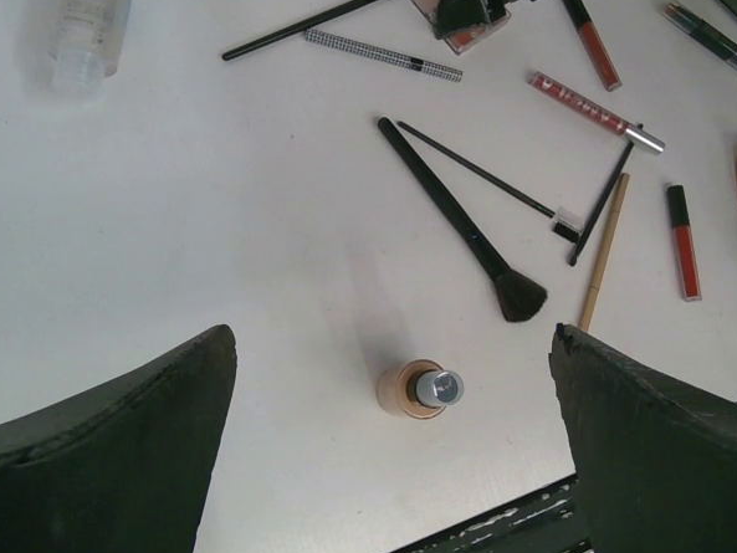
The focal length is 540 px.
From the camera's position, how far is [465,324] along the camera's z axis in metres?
0.40

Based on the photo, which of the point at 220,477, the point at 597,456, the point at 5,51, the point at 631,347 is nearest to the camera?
the point at 597,456

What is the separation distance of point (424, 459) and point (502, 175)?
0.756ft

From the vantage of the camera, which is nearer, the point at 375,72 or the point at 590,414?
the point at 590,414

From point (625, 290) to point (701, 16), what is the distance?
0.32 m

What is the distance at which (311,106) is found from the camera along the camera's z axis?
0.41m

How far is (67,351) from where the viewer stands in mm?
339

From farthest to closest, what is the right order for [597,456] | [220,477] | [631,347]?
[631,347], [220,477], [597,456]

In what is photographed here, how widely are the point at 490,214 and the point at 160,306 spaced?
0.25 m

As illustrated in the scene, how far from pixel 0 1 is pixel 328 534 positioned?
1.388 ft

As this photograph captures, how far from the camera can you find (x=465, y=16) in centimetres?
41.2

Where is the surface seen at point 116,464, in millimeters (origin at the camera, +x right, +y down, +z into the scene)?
(-41, 30, 88)

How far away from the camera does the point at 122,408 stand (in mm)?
92

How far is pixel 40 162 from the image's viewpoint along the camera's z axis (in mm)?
359

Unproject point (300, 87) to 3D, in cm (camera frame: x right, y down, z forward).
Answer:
(-5.2, -14.5, 41.0)

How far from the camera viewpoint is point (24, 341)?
335mm

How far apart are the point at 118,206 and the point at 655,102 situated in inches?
18.46

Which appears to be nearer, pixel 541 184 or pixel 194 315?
pixel 194 315

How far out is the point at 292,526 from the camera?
13.59 inches

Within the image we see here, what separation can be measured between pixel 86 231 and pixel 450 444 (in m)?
0.28

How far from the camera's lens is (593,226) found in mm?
437

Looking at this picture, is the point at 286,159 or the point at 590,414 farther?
the point at 286,159

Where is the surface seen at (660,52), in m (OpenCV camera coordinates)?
(0.285, -0.218, 0.500)
